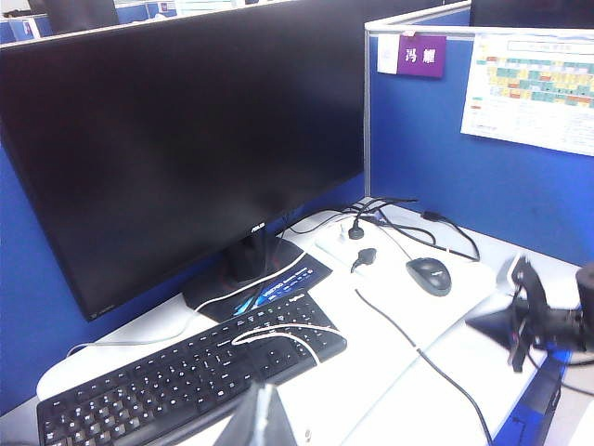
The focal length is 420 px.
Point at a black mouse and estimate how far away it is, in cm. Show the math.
Location: (430, 273)
Endpoints: (416, 259), (448, 292)
Size in the image = sqrt((448 - 416)^2 + (292 - 259)^2) = 46 px
Physical size ≈ 8.8 cm
Distance from the camera = focal length * physical size / size in the image = 420 * 8.8 / 46 = 80.3 cm
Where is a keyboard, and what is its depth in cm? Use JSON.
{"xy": [170, 394], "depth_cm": 60.5}
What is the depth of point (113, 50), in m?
0.492
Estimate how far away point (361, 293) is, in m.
0.805
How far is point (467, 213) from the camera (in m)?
1.017
